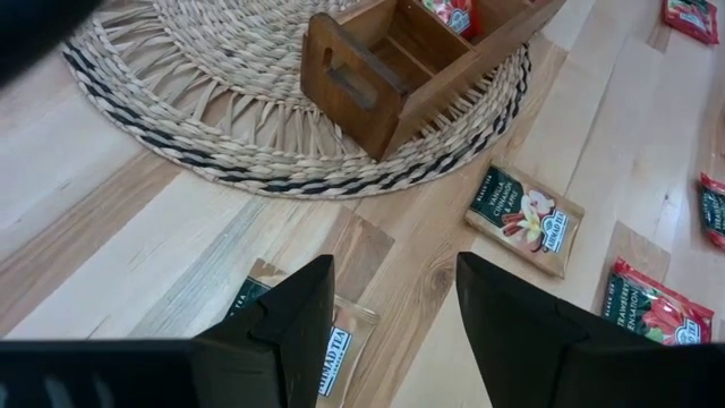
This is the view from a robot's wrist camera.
Quick check: fingertips to the cream sachet at (339, 339), along the approach axis, how far? (Unit: centimeters) Format: JSON
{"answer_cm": 6}

Determine the lateral and vertical displacement of the end effector required to align it with the cream sachet at (339, 339) in the end effector's frame. (Unit: centimeters) Format: JSON Count right and up as positive.
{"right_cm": -2, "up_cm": -8}

